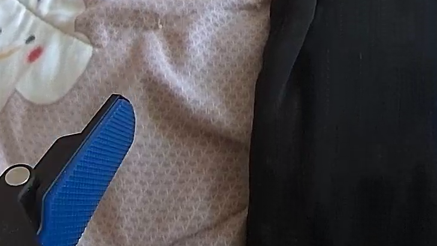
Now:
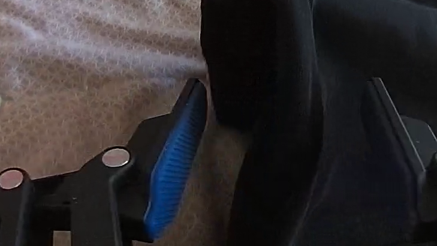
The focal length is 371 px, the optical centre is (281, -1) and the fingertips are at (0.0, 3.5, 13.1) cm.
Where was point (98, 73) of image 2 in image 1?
[168, 14]
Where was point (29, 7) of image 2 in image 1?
out of view
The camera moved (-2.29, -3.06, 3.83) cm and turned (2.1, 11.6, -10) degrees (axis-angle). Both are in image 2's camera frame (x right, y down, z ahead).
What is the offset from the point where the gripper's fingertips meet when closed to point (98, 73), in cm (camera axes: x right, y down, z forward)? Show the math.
Same point in image 1: (168, 14)
Lens distortion: too large to triangulate
Depth by eye ≈ 14.3 cm
Right of the camera ≈ -7.9 cm
Down from the camera ≈ 3.2 cm
Offset = (right, down, depth) - fingertips = (-7.9, 3.2, 14.3) - (0.0, 3.5, 13.1) = (-7.9, -0.3, 1.2) cm
Between the fingers? no
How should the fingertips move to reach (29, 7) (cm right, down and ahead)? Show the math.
Same point in image 1: out of view, so can't triangulate
Depth by eye ≈ 15.9 cm
Right of the camera ≈ -13.0 cm
Down from the camera ≈ 0.4 cm
Offset = (right, down, depth) - fingertips = (-13.0, 0.4, 15.9) - (0.0, 3.5, 13.1) = (-13.0, -3.1, 2.8) cm
Between the fingers? no
